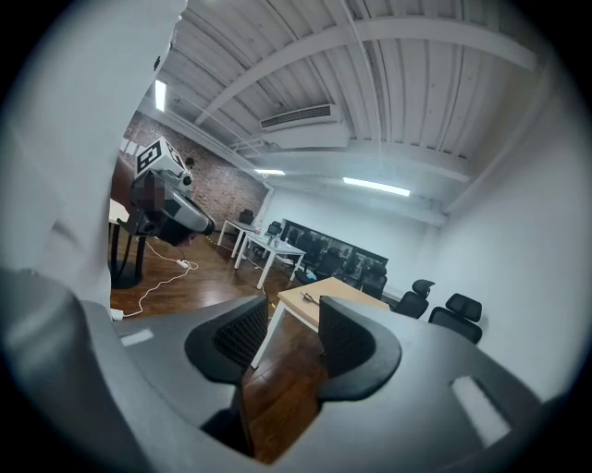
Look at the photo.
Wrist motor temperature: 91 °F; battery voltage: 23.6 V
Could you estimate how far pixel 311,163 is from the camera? 2.96 metres
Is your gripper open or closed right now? My gripper is open.
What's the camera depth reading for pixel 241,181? 3.83 metres
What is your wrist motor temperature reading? My wrist motor temperature reads 91 °F.
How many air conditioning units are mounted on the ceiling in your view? One
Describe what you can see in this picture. A wide fisheye view of an office with a wooden floor, white-legged tables, black chairs, a brick wall and a white beamed ceiling, with gripper fingers in the foreground and a device bearing a black-and-white marker on the left.
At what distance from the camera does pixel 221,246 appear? 3.02 metres
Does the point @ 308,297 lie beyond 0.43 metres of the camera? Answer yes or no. yes
